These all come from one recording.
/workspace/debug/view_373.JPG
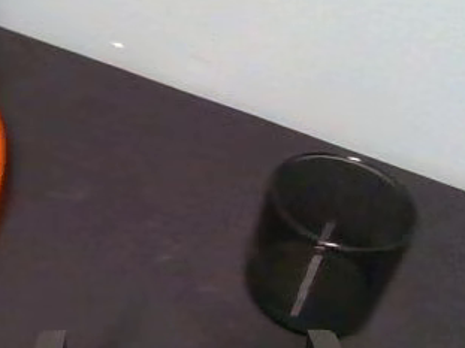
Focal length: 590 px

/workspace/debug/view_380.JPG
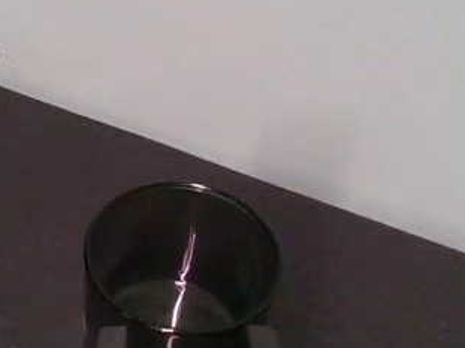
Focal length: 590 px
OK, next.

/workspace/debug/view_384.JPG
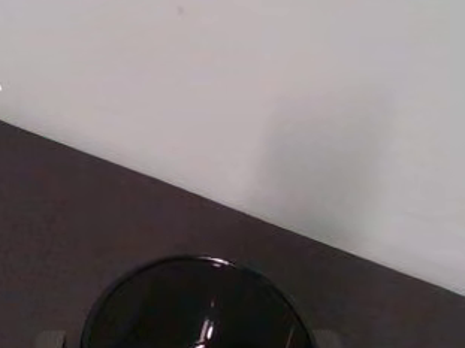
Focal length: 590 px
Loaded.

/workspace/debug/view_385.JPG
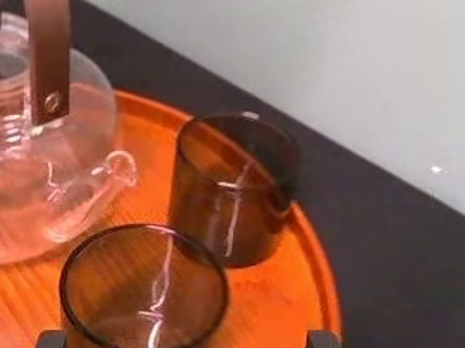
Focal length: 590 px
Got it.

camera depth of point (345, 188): 41.3 centimeters
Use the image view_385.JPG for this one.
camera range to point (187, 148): 32.2 centimeters
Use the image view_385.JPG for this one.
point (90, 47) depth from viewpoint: 51.7 centimeters
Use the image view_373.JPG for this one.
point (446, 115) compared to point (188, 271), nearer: point (188, 271)
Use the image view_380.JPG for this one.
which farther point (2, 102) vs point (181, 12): point (2, 102)
